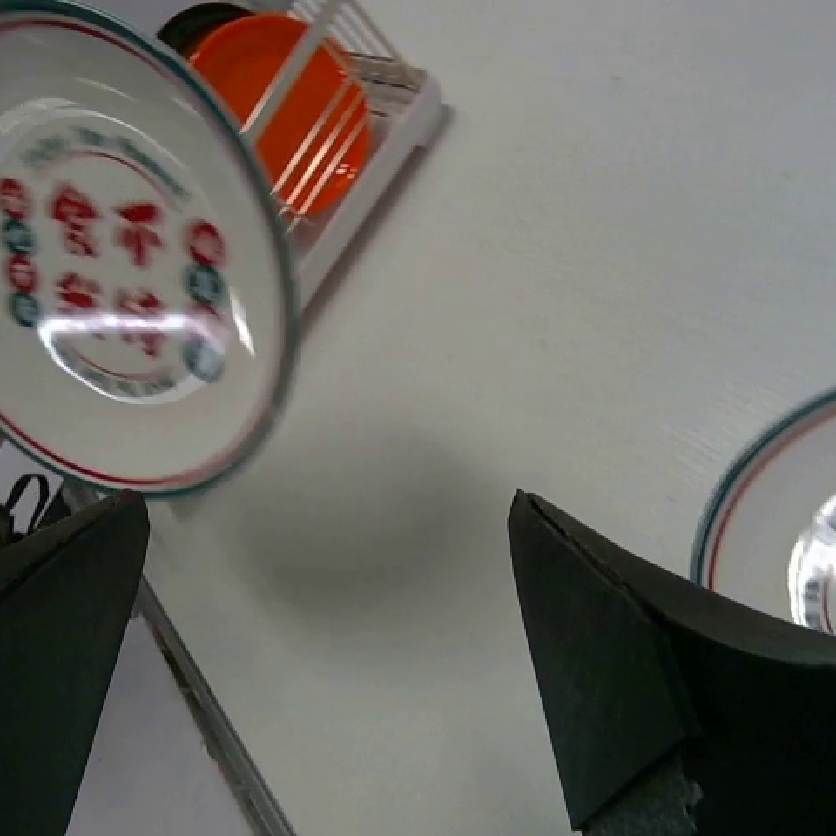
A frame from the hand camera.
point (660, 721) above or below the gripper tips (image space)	below
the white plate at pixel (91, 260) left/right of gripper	left
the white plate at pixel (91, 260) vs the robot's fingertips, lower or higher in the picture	higher
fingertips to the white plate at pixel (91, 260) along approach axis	0.152 m
